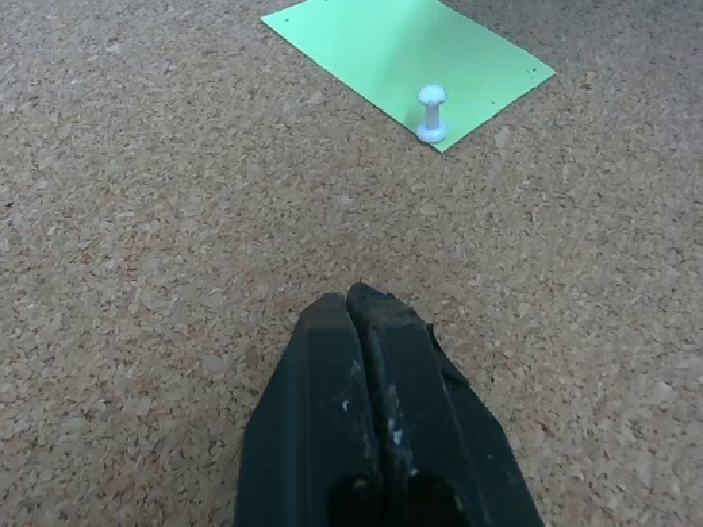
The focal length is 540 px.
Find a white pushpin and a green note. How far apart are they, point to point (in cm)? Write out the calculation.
White pushpin: pixel (433, 95), depth ≈ 12.6 cm
Green note: pixel (376, 31), depth ≈ 16.0 cm
Difference across the image ≈ 3.1 cm
Depth difference = 16.0 − 12.6 = 3.4 cm
Straight-line distance = √(difference across the image² + depth difference²) = √(3.1² + 3.4²) = 4.6 cm
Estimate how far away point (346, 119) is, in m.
0.14
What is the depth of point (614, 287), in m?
0.11
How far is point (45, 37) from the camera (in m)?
0.16
